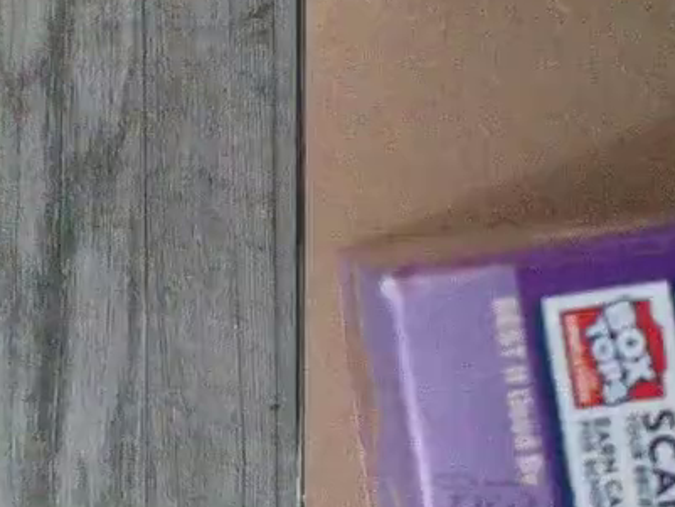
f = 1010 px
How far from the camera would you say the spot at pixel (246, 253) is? 37.3 centimetres.
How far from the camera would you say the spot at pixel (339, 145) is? 30.1 centimetres.
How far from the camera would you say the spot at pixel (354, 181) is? 30.1 centimetres.
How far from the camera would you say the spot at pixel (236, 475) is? 37.5 centimetres.
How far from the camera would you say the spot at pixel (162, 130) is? 37.2 centimetres.
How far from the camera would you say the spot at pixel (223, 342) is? 37.4 centimetres.
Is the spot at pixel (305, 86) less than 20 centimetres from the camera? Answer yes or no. No.
